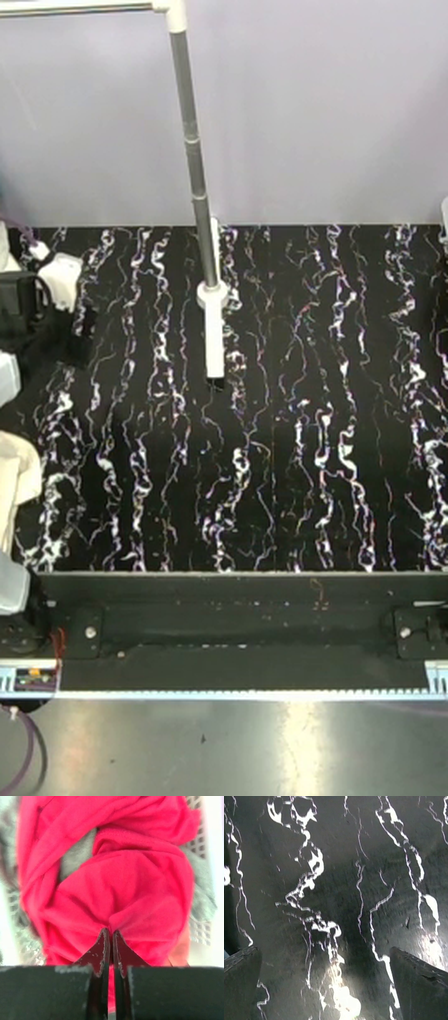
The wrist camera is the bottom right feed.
Operator: Pick the farther one: the point at 447,967 or the point at 257,812.
Robot: the point at 257,812
Operator: How far does the camera sit from the point at 263,886 (centimeters)?
Robot: 26.1 cm
Operator: Next, the distance between the point at 341,951 and the point at 447,967. [centimeters]
Robot: 10.5 cm
Operator: What is the depth value of the point at 304,810 (centimeters)?
Robot: 26.1 cm
Operator: Guess how far the point at 413,805 is from the lens. [centimeters]
Robot: 24.6 cm
Operator: Need depth of the point at 341,951 from the camera. [centimeters]
Robot: 24.4 cm
Operator: How far away does the point at 348,821 sit from the point where this was shot (centimeters)?
Robot: 25.3 cm
